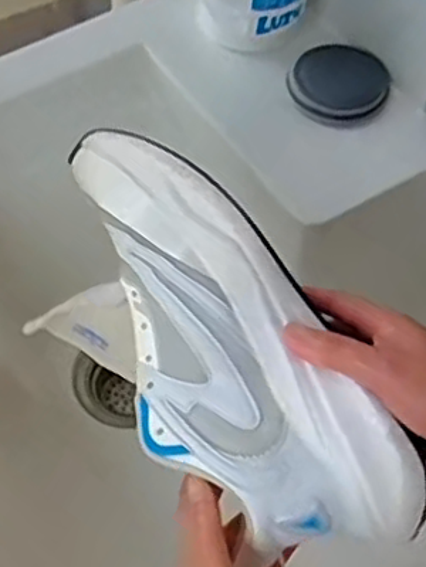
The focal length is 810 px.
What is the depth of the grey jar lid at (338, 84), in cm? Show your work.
Opposite edges: (286, 82), (391, 82)
True size ≈ 9.0 cm
Size in pixels = 391 - 286 = 105 px
Distance from the camera = focal length * true size / size in pixels = 810 * 9.0 / 105 = 69.4 cm
